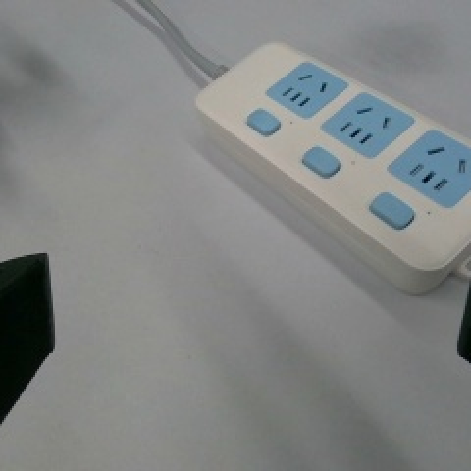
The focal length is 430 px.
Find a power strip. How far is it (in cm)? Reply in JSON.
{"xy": [360, 159], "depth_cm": 20.6}
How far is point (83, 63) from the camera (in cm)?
34.9
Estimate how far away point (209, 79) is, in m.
0.304
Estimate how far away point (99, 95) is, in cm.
32.3
